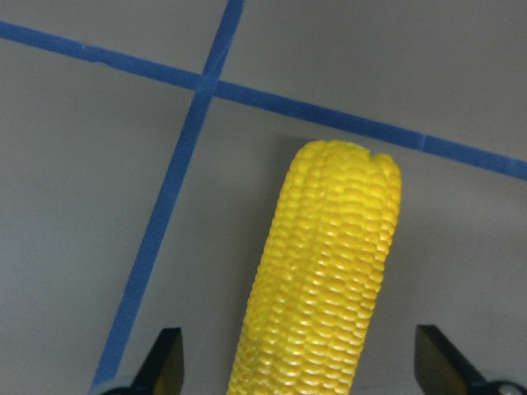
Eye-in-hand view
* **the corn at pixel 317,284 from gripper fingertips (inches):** 1.3
